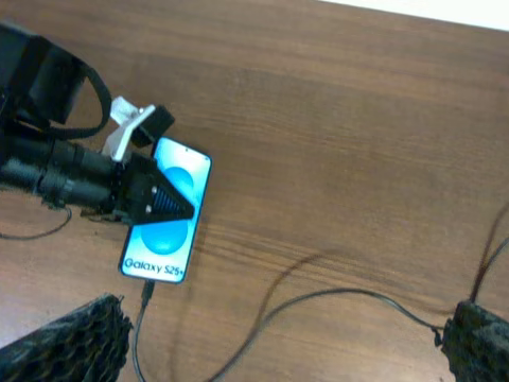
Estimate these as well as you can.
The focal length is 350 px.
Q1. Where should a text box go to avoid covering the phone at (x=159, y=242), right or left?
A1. Right.

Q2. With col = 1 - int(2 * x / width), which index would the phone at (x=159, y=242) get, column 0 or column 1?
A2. Column 1.

